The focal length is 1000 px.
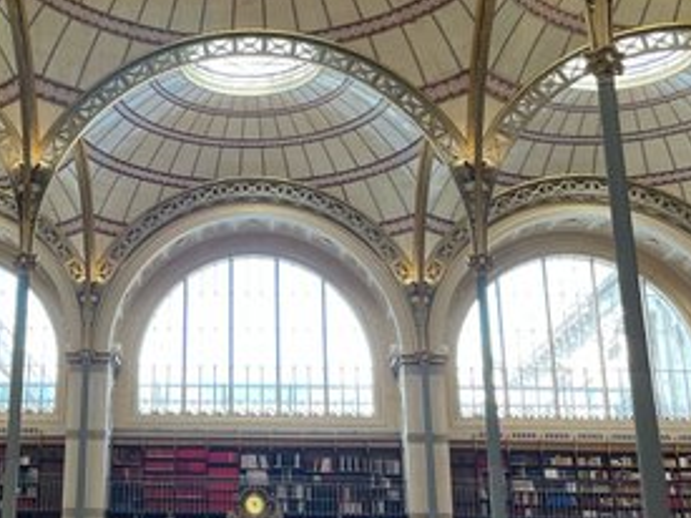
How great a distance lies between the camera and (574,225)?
2752 cm

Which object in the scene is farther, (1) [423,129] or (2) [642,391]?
(1) [423,129]

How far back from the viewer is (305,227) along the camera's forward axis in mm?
25837

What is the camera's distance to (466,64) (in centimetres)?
2051

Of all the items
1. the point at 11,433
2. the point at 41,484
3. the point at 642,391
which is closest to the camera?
the point at 642,391

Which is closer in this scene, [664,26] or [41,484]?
[664,26]

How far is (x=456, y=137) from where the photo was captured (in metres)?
19.7

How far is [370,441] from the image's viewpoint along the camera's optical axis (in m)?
25.6

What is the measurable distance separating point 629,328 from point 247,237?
16.4 meters

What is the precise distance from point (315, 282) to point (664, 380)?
30.3ft

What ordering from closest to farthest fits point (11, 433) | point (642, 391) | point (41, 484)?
point (642, 391), point (11, 433), point (41, 484)

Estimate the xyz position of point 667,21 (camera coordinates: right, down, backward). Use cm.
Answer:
(595, -447, -2022)

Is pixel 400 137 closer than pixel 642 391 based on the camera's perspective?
No

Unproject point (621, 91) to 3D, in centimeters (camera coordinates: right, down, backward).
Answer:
(614, -379, -2414)

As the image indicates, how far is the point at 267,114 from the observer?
24.4 m

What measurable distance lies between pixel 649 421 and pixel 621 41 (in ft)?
29.4

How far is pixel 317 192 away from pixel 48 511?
409 inches

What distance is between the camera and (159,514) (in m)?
24.3

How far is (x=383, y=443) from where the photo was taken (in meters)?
25.6

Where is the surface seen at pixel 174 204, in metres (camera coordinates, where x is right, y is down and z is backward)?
(-4.33, -1.37, -25.14)

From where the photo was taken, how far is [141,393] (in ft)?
84.2

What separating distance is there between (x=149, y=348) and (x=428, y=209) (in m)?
8.01

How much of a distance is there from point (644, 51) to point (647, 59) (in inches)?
210
